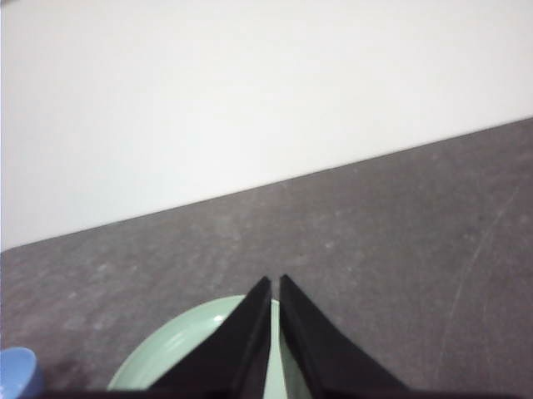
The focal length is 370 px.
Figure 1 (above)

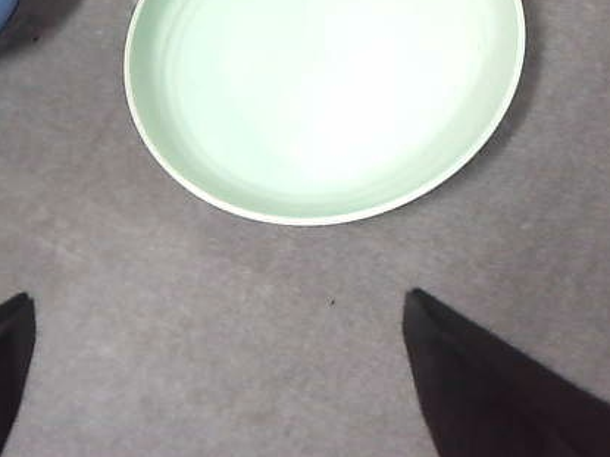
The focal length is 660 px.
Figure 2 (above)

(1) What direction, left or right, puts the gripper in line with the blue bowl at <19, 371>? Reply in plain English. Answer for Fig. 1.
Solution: Going by the photo, left.
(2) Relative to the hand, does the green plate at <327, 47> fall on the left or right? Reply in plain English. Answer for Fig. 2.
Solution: I'm going with right.
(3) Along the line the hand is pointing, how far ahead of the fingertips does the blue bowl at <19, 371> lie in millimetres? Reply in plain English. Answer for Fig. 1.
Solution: 212 mm or so.
